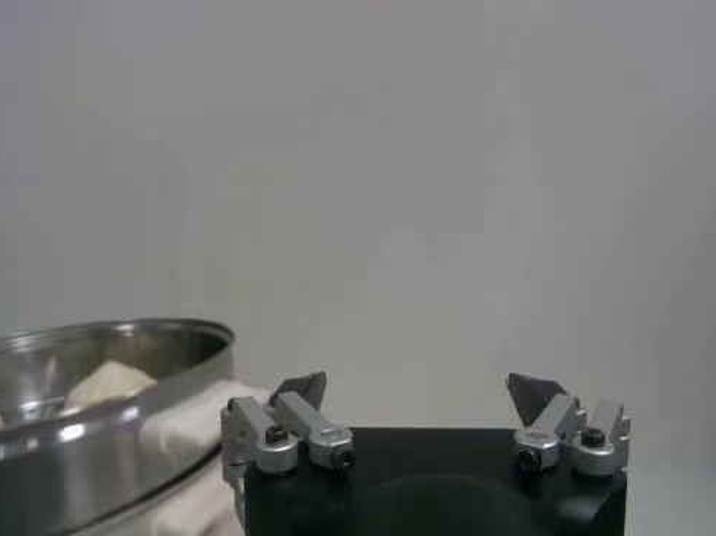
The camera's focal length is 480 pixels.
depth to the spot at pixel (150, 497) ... 31.3 cm
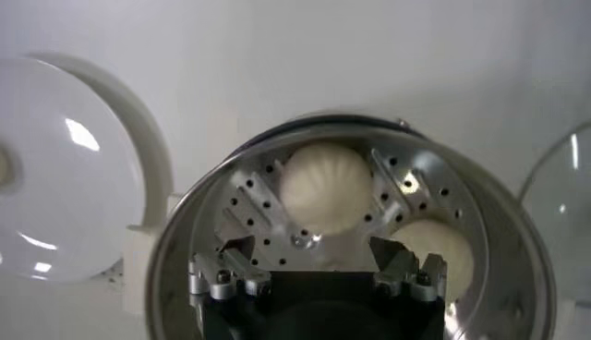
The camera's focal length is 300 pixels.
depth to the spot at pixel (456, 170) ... 25.9 cm
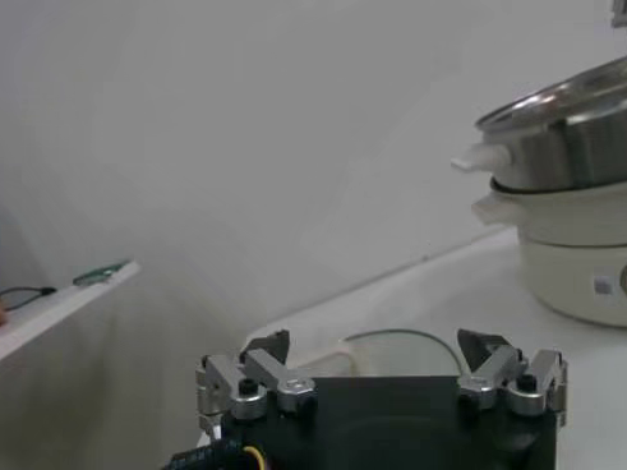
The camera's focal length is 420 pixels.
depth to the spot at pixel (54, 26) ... 73.2 cm
